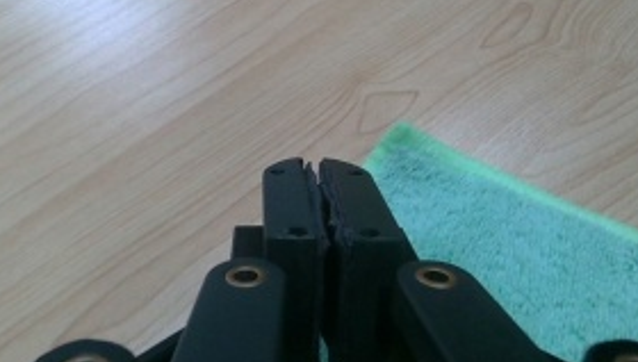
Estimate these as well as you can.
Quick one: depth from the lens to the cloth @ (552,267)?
6.4 inches
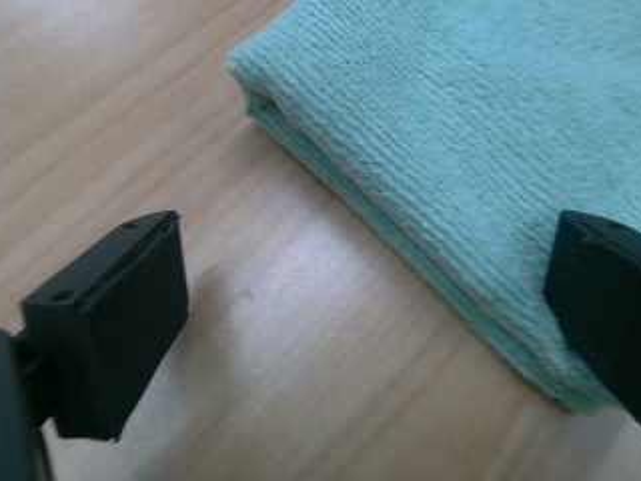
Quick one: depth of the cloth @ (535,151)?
3.8 inches
